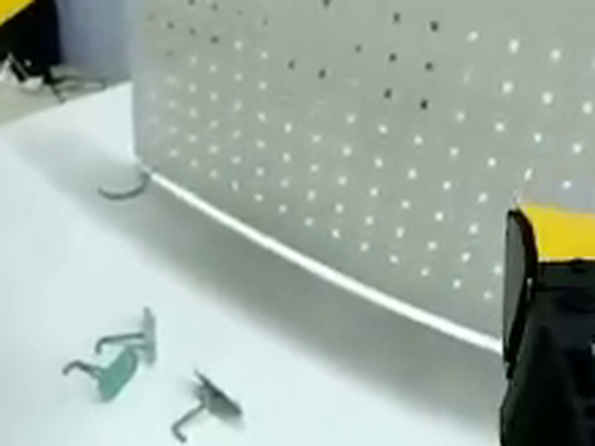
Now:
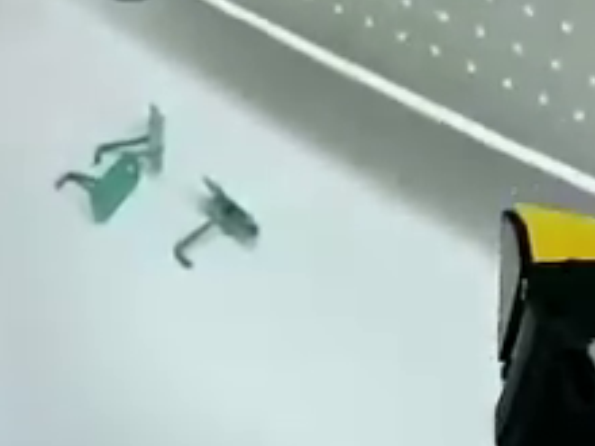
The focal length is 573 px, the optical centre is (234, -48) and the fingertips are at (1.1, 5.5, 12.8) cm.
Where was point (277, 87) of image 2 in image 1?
[264, 295]
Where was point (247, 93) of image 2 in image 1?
[235, 298]
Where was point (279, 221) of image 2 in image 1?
[265, 406]
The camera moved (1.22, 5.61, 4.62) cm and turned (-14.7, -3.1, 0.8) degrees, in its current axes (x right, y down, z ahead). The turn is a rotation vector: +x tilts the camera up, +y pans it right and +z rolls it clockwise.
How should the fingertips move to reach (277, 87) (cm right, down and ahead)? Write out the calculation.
Same point in image 1: (264, 295)
Lens distortion: too large to triangulate
Depth by eye ≈ 39.2 cm
Right of the camera ≈ 3.0 cm
Down from the camera ≈ 9.5 cm
Offset = (right, down, depth) − fingertips = (3.0, 9.5, 39.2) − (1.1, 5.5, 12.8) = (1.9, 4.0, 26.4) cm
Between the fingers? no
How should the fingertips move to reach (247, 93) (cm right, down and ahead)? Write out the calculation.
Same point in image 1: (235, 298)
Lens distortion: too large to triangulate
Depth by eye ≈ 38.6 cm
Right of the camera ≈ 0.9 cm
Down from the camera ≈ 9.7 cm
Offset = (right, down, depth) − fingertips = (0.9, 9.7, 38.6) − (1.1, 5.5, 12.8) = (-0.2, 4.2, 25.8) cm
Between the fingers? no
